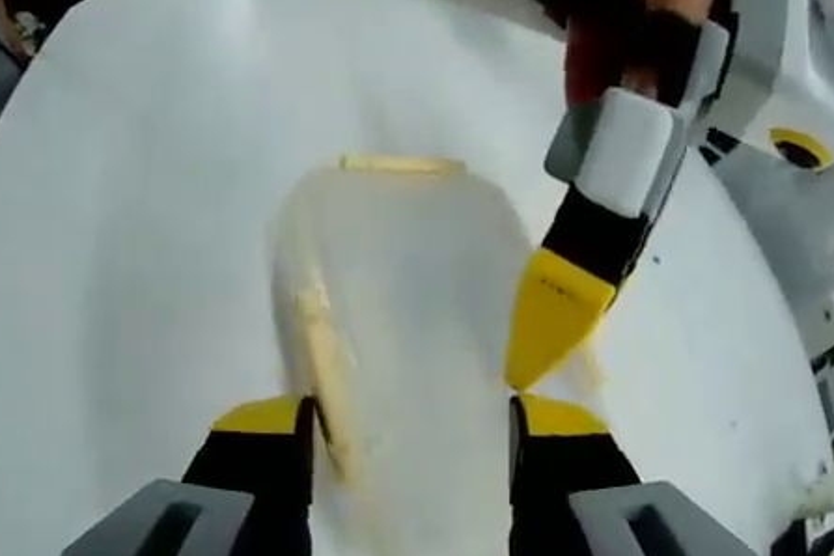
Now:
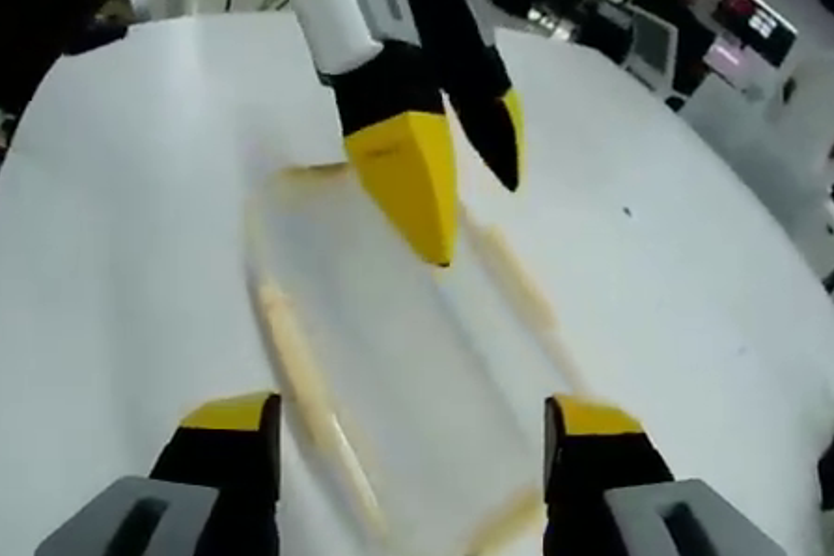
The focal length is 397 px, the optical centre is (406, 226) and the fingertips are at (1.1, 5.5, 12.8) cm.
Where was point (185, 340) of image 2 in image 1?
[195, 323]
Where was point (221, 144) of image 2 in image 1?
[269, 109]
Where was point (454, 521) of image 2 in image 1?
out of view
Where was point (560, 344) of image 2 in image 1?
[601, 403]
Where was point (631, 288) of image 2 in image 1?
[652, 342]
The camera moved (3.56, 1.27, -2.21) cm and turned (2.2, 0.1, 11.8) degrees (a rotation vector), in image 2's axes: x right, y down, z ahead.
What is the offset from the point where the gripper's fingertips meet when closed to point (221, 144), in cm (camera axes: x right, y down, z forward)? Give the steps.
Match in image 1: (269, 109)
Lens distortion: too large to triangulate
Estimated depth ≈ 29.0 cm
Right of the camera ≈ -14.9 cm
Down from the camera ≈ -6.6 cm
Offset = (right, down, depth) - fingertips = (-14.9, -6.6, 29.0) - (1.1, 5.5, 12.8) = (-16.0, -12.1, 16.2) cm
Would closing now pinch that exact spot? no
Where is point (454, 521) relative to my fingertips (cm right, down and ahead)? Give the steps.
Match in image 1: out of view, so can't triangulate
Estimated depth ≈ 15.5 cm
Right of the camera ≈ 2.4 cm
Down from the camera ≈ 14.6 cm
Offset = (right, down, depth) - fingertips = (2.4, 14.6, 15.5) - (1.1, 5.5, 12.8) = (1.3, 9.1, 2.7) cm
Would closing now pinch that exact spot? no
